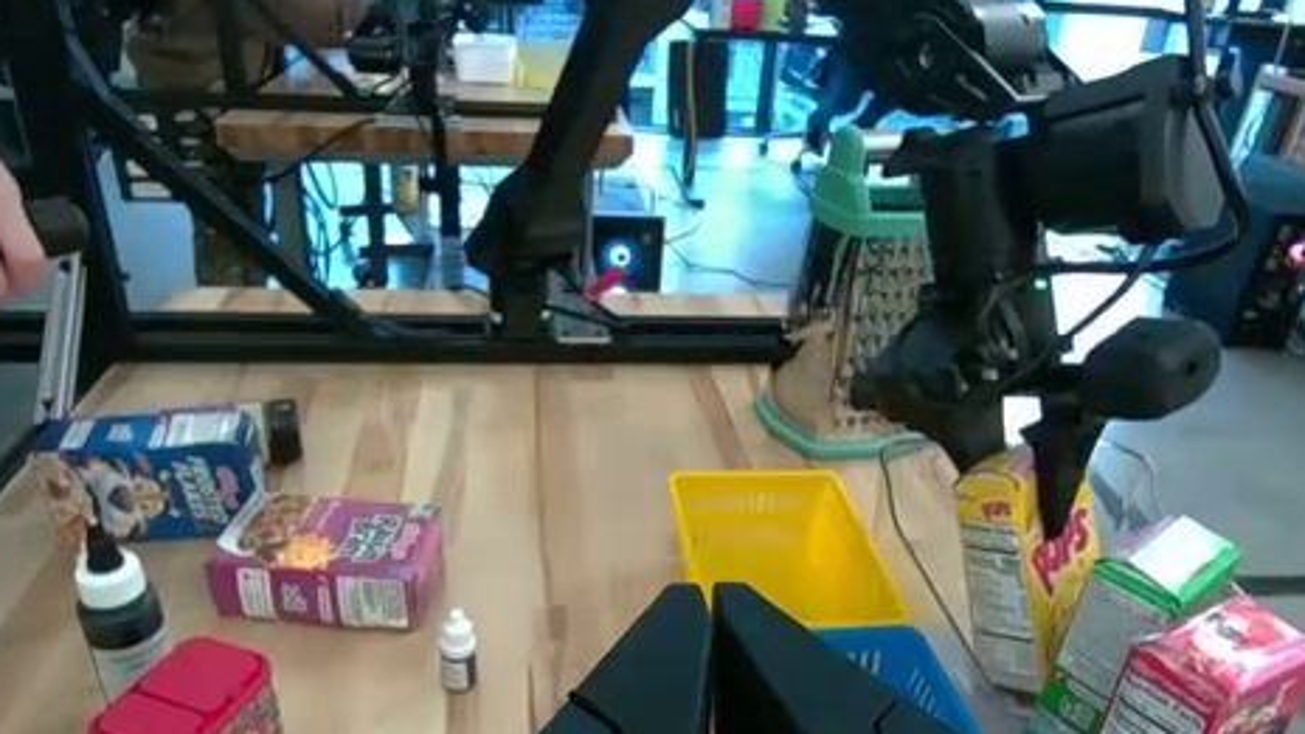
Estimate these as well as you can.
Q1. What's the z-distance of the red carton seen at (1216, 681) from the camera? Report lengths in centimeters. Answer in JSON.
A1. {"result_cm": 35.2}

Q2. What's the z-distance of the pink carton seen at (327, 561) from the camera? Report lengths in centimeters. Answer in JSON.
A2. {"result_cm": 51.6}

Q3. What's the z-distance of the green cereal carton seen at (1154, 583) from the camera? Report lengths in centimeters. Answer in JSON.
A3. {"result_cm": 39.7}

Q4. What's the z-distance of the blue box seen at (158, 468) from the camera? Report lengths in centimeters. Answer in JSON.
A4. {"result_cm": 55.8}

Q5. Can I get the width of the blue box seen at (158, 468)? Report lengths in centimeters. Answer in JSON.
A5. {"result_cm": 7.9}

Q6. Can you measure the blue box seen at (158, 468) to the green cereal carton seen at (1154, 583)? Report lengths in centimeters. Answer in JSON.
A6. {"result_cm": 54.8}

